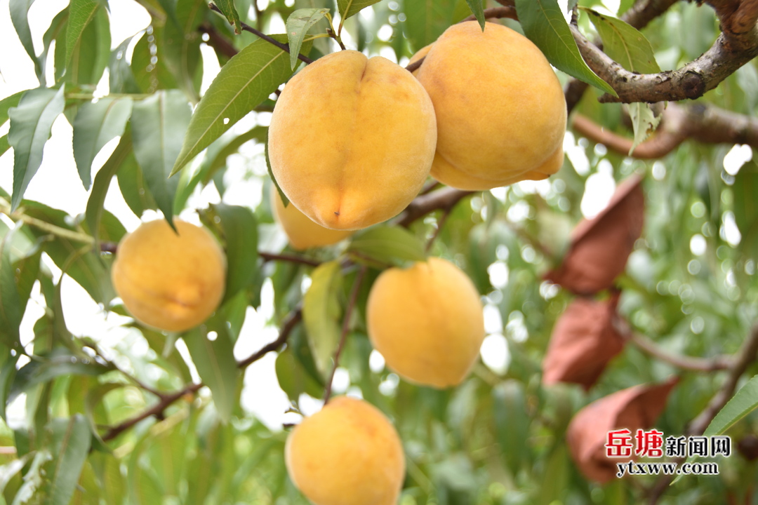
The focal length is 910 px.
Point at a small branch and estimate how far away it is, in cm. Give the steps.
Position in the image: (344, 330)
Endpoints: (325, 404), (361, 266)
Size in pixels = √((361 - 325)² + (404 - 266)²) = 143 px
Physical size ≈ 9.1 cm
Distance from the camera = focal length × physical size / size in pixels = 910 × 9.1 / 143 = 57.9 cm
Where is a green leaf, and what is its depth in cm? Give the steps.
Position in the image: (235, 95)
Endpoints: (171, 172), (285, 37)
Size in pixels = √((285 - 171)² + (172 - 37)²) = 177 px
Physical size ≈ 7.9 cm
Distance from the camera = focal length × physical size / size in pixels = 910 × 7.9 / 177 = 40.6 cm
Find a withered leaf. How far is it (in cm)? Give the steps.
Position in the image: (603, 242)
Endpoints: (570, 291), (641, 179)
Size in pixels = √((641 - 570)² + (291 - 179)²) = 133 px
Physical size ≈ 10.4 cm
Distance from the camera = focal length × physical size / size in pixels = 910 × 10.4 / 133 = 71.2 cm
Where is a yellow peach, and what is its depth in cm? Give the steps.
Position in the image: (351, 140)
Endpoints: (330, 226), (371, 58)
Size in pixels = √((371 - 330)² + (226 - 58)²) = 173 px
Physical size ≈ 7.3 cm
Distance from the camera = focal length × physical size / size in pixels = 910 × 7.3 / 173 = 38.4 cm
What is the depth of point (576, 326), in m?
0.716
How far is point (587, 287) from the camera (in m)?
0.724
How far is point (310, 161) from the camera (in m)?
0.379
